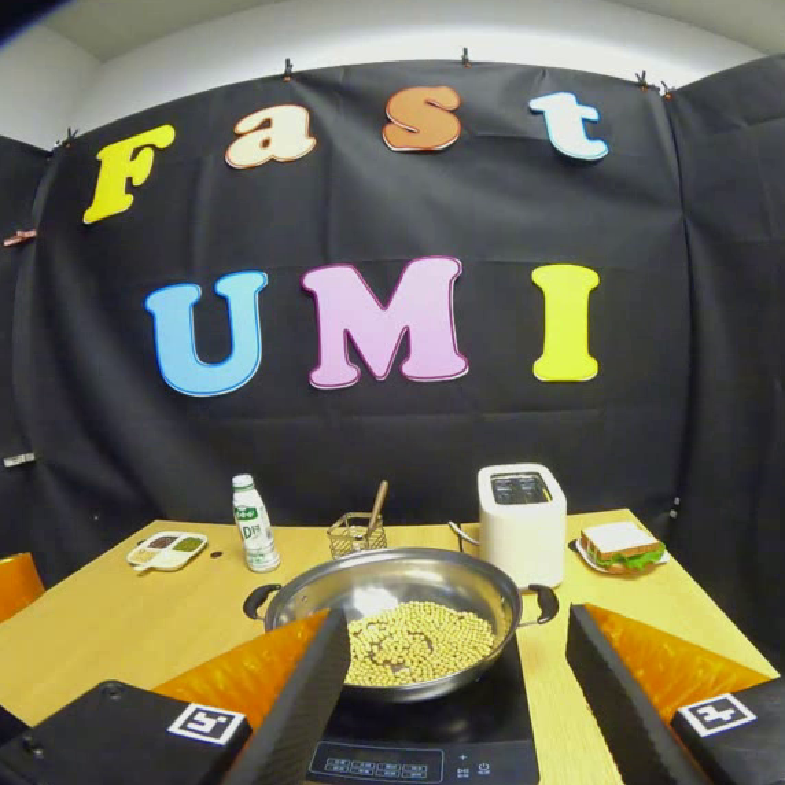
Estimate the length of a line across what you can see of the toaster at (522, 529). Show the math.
Actual size ≈ 13.1 cm
Opposite edges: (480, 530), (567, 528)
Size in the image = √((567 - 480)² + (530 - 528)²) = 87 px
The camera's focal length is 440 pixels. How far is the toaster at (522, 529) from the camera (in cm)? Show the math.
Depth = focal length × actual size / size in the image = 440 × 13.1 / 87 = 66.3 cm
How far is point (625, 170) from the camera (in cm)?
104.2
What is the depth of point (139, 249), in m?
0.865
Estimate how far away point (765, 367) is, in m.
0.922
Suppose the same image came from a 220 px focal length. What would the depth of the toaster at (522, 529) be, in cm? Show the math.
Depth = focal length × actual size / size in the image = 220 × 13.1 / 87 = 33.1 cm
